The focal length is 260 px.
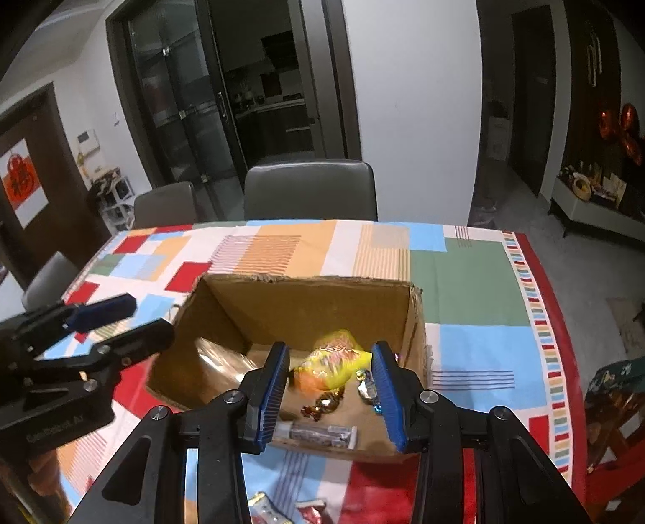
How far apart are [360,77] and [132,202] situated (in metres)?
1.88

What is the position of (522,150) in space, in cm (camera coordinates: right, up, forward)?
(229.7, 135.7, 212.5)

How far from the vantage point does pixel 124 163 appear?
4.990ft

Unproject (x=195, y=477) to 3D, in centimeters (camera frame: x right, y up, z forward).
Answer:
(-17.2, -27.9, 21.8)

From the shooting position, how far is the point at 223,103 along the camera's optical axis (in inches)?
48.02

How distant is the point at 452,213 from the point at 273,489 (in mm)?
1451

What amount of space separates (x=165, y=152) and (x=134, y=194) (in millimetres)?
521

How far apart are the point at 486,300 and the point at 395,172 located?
1.03m

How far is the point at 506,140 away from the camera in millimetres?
2376

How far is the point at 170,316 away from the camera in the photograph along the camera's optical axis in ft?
1.47

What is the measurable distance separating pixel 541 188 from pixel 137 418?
10.154 ft

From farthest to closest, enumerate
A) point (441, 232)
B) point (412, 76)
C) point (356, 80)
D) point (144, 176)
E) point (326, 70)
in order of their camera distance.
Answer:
point (144, 176) > point (326, 70) > point (356, 80) > point (412, 76) > point (441, 232)

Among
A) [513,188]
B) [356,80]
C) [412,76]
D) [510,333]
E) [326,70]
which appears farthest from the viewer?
[513,188]

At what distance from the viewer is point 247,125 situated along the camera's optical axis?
293.9 cm

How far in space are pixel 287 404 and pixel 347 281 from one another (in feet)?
0.59

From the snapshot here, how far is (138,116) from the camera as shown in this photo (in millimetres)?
1295

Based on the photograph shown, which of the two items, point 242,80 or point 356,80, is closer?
point 356,80

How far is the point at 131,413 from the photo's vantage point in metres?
0.29

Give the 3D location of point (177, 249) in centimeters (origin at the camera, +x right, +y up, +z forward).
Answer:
(-40.0, 3.9, 63.1)

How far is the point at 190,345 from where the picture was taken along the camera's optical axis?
0.24 metres

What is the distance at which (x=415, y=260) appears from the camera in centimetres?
45.8

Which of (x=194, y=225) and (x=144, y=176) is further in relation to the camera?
(x=144, y=176)

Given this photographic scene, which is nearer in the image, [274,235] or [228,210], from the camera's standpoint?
[274,235]
